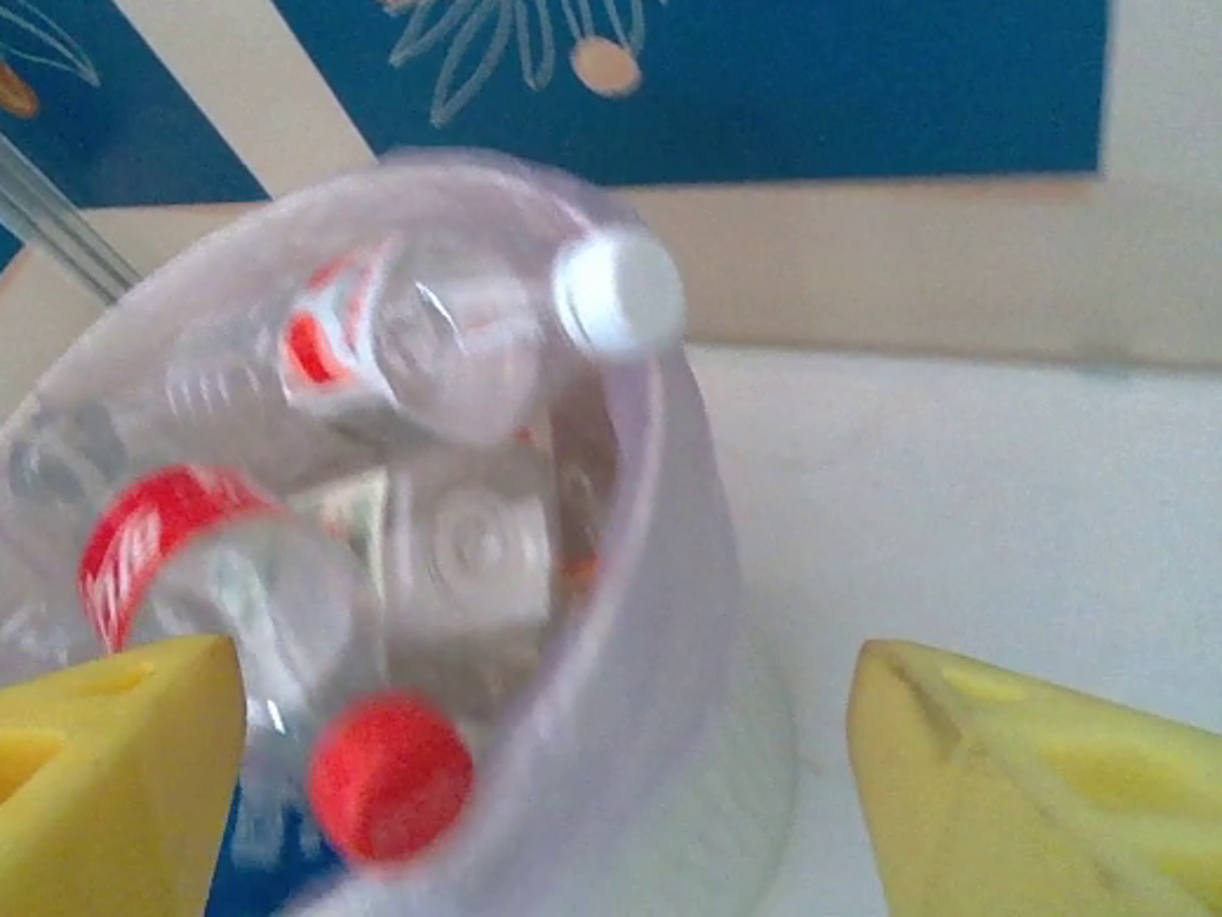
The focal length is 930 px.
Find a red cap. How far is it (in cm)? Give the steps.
Position in the image: (395, 777)
Endpoints: (320, 828), (457, 729)
Size in the image = √((457 - 320)² + (828 - 729)²) = 169 px
Actual size ≈ 3.1 cm
Depth = focal length · actual size / size in the image = 930 · 3.1 / 169 = 17.1 cm
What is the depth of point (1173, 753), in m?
0.069
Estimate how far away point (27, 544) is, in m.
0.328
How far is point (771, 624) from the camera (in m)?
0.490
